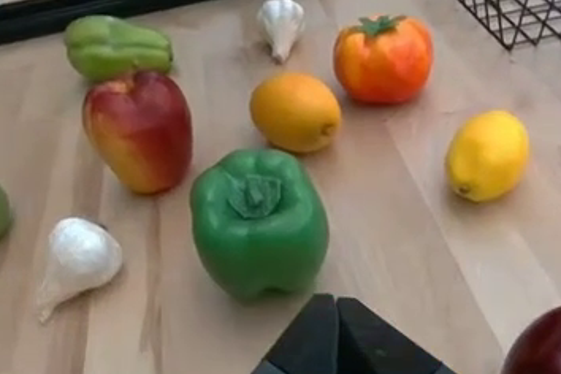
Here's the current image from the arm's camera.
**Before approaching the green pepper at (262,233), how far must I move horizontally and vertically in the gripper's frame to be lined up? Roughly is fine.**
3 cm left and 4 cm down

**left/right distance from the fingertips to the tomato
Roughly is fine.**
6 cm right

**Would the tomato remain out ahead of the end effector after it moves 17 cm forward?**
Yes

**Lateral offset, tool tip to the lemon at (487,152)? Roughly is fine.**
11 cm right

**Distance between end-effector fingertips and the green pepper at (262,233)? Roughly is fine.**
16 cm

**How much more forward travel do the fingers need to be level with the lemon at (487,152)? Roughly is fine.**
22 cm

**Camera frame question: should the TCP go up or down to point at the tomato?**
Up

